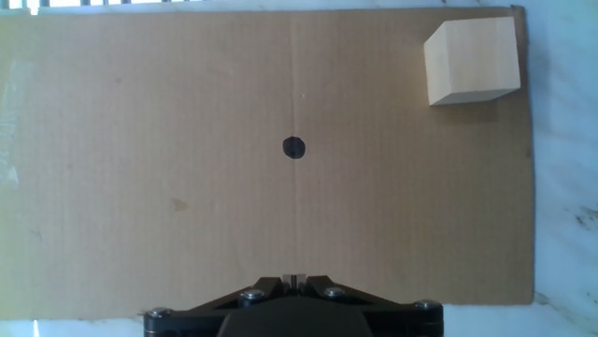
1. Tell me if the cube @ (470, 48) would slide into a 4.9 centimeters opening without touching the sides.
Nope
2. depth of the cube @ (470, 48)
Approximately 34.8 centimeters.
